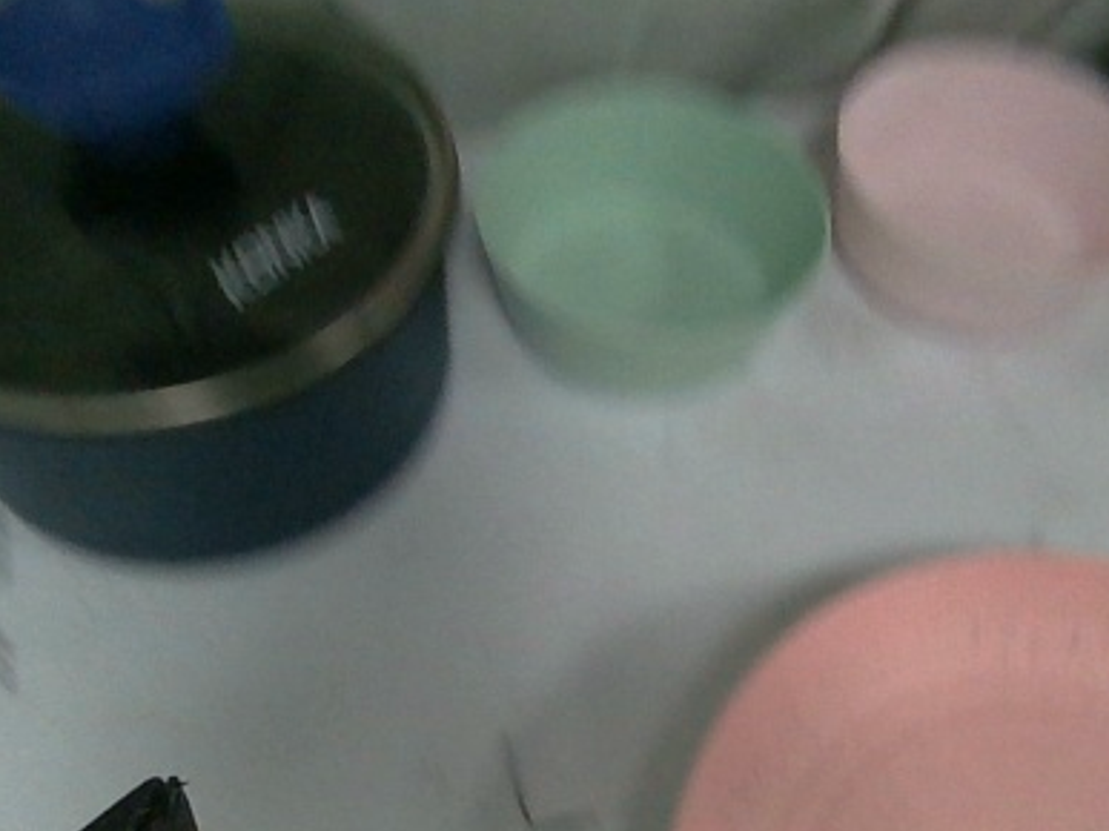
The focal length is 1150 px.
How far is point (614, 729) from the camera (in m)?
0.330
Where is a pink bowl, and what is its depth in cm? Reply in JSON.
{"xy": [1007, 181], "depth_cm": 44.6}
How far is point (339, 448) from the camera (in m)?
0.322
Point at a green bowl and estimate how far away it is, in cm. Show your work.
Location: (649, 216)
Opposite edges: (482, 234), (826, 234)
Apparent size = 826 - 482 = 344 px
Actual size ≈ 11.6 cm
Depth = focal length · actual size / apparent size = 1150 · 11.6 / 344 = 38.8 cm
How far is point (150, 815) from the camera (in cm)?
9.2
